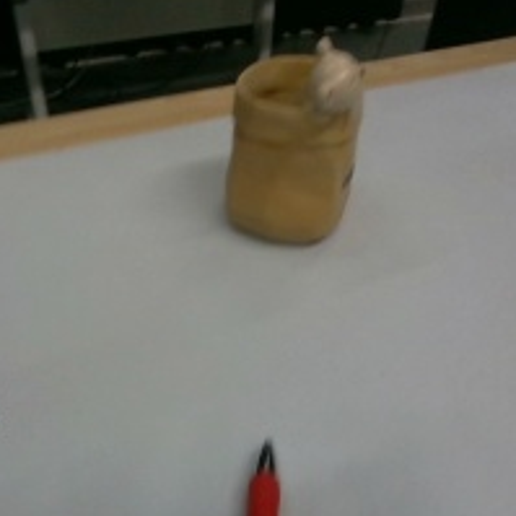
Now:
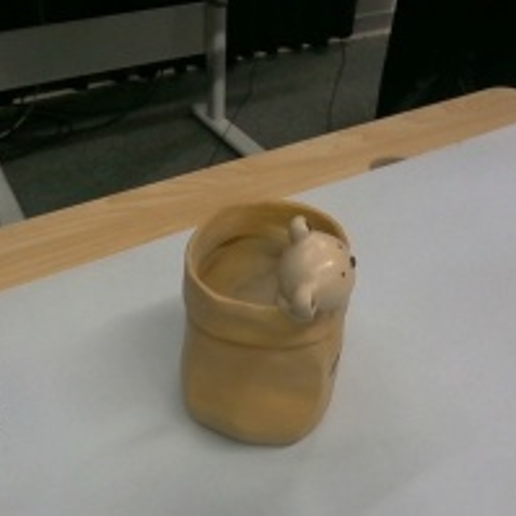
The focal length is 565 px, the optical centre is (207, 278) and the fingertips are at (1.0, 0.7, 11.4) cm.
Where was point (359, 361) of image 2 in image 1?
[370, 203]
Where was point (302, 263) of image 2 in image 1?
[324, 72]
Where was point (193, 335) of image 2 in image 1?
[237, 146]
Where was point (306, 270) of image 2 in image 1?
[326, 75]
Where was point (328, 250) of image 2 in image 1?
[345, 65]
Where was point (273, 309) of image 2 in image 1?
[300, 113]
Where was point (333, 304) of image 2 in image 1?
[346, 104]
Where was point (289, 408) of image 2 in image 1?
[308, 205]
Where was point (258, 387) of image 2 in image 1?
[285, 184]
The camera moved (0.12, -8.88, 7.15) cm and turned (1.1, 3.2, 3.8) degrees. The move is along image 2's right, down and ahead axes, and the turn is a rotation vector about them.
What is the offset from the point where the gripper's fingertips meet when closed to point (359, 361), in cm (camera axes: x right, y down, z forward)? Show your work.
Same point in image 1: (370, 203)
Lens distortion: small
Corrected for the turn = (370, 203) rotated by (-1.1, -3.2, -3.8) degrees = (331, 206)
Parallax in y = 206 - 361 = -155 px
Pixels from centre = 206 - 278 = -72 px
Depth = (focal length * move down - pixels from centre * move ahead) / parallax = (565 * (-8.88) - (-72) * 7.15) / (-155) = (-5017.2 - (-514.8)) / (-155) = -4502.4 / (-155) = 29.0 cm
Right of the camera = (x - centre x) * depth / focal length = (359 - 207) * 29.0 / 565 = 7.8 cm
Down from the camera = (y - centre y) * depth / focal length = (361 - 278) * 29.0 / 565 = 4.3 cm
From the fingertips = (right, down, depth) - fingertips = (7.8, 4.3, 29.0) - (1.0, 0.7, 11.4) = (6.8, 3.6, 17.6) cm
Between the fingers? no
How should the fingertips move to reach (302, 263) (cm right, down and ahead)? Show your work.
Same point in image 1: (324, 72)
Lens distortion: small
Corrected for the turn = (324, 72) rotated by (-1.1, -3.2, -3.8) degrees = (278, 80)
Parallax in y = 80 - 263 = -183 px
Pixels from centre = 80 - 278 = -198 px
Depth = (focal length * move down - pixels from centre * move ahead) / parallax = (565 * (-8.88) - (-198) * 7.15) / (-183) = (-5017.2 - (-1415.7)) / (-183) = -3601.5 / (-183) = 19.7 cm
Right of the camera = (x - centre x) * depth / focal length = (302 - 207) * 19.7 / 565 = 3.3 cm
Down from the camera = (y - centre y) * depth / focal length = (263 - 278) * 19.7 / 565 = -0.5 cm
From the fingertips = (right, down, depth) - fingertips = (3.3, -0.5, 19.7) - (1.0, 0.7, 11.4) = (2.3, -1.2, 8.3) cm
Between the fingers? no
